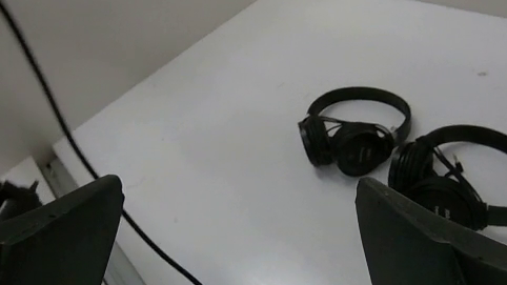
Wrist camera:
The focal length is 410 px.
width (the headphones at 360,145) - 0.15 meters
